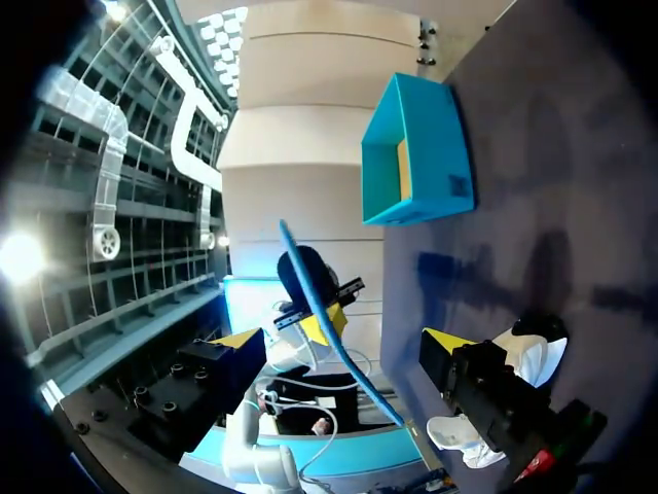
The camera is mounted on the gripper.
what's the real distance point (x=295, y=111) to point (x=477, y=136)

roughly 1.87m

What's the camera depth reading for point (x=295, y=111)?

roughly 1.67m

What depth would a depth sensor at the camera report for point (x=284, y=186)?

roughly 1.64m

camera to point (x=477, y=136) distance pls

roughly 0.31m

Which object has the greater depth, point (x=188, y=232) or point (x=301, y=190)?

point (x=188, y=232)

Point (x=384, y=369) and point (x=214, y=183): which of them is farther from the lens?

point (x=214, y=183)

